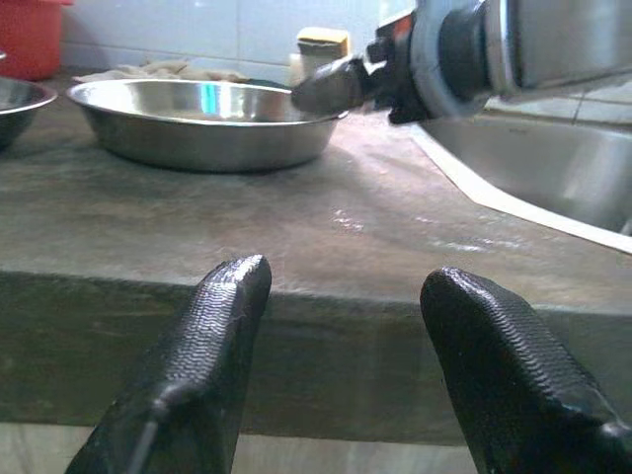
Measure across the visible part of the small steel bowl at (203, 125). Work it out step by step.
Actual size: about 14.2 cm
Endpoints: (89, 121), (331, 131)
Size in the image = sqrt((331 - 89)^2 + (131 - 121)^2) = 242 px
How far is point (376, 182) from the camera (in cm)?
25.6
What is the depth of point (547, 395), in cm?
5.8
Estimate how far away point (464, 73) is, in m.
0.193
